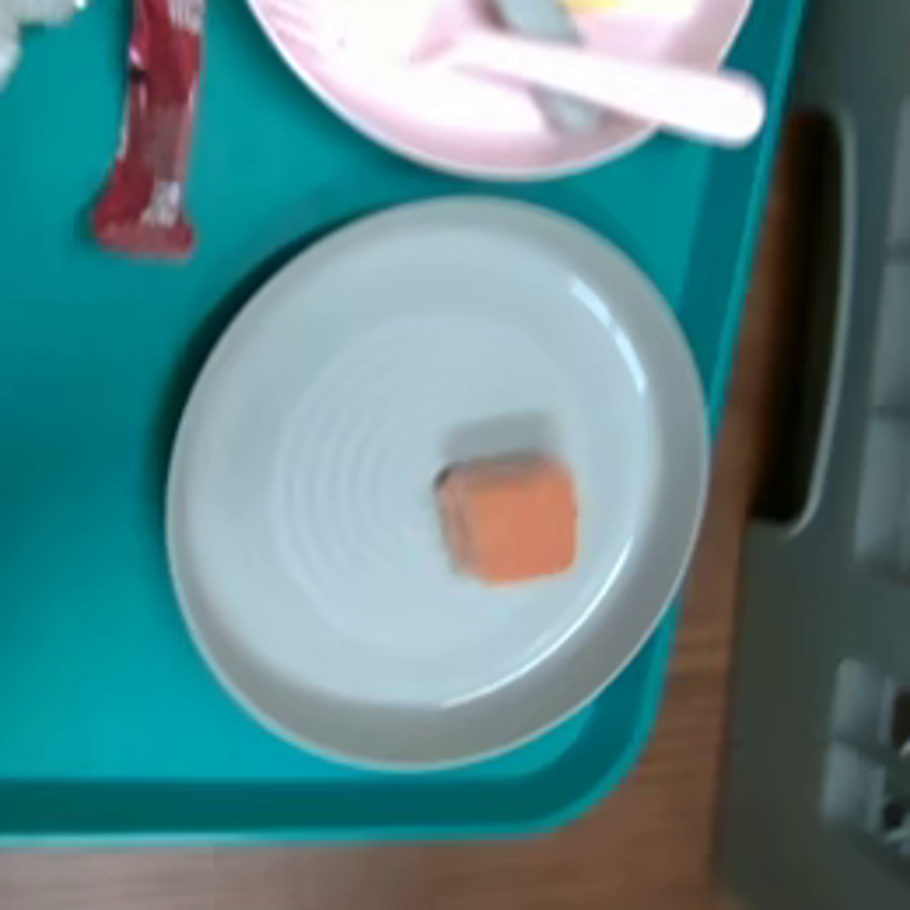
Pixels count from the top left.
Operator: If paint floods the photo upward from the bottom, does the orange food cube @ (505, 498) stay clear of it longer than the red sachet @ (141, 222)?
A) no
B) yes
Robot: A) no
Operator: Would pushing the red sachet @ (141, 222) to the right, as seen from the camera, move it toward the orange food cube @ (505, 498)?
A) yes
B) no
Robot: A) yes
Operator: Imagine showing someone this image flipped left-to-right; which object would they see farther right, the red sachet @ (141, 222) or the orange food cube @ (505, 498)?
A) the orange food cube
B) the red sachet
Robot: B) the red sachet
